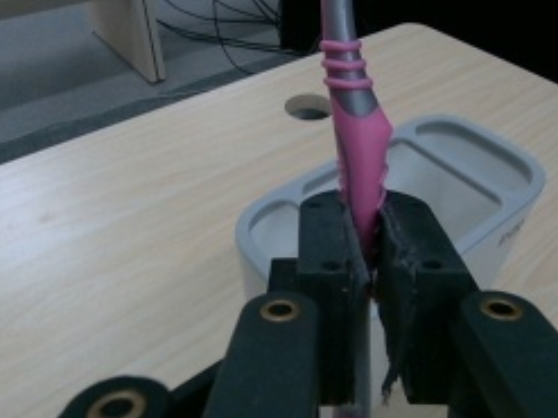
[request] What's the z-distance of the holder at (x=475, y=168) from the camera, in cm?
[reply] 26 cm
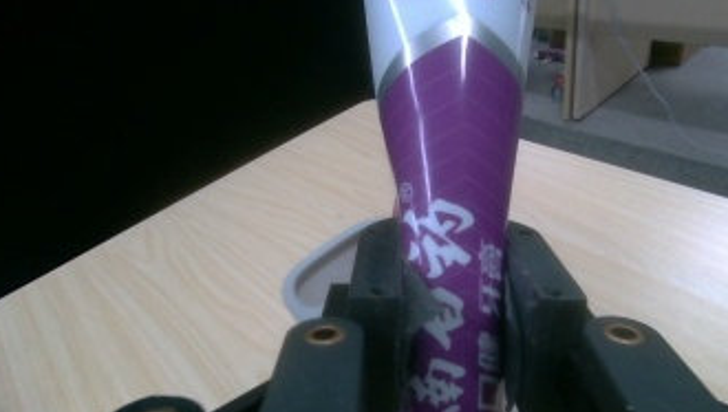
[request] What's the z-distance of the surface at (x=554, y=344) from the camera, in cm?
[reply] 7 cm
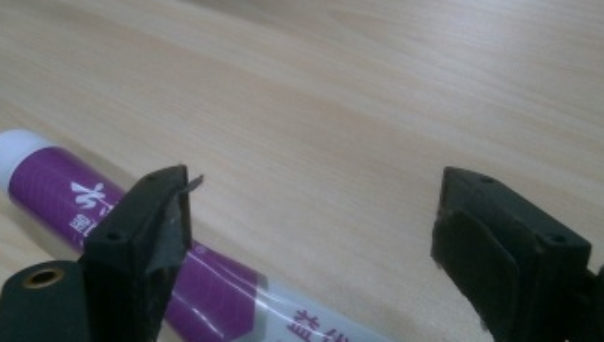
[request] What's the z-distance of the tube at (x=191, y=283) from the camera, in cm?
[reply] 13 cm
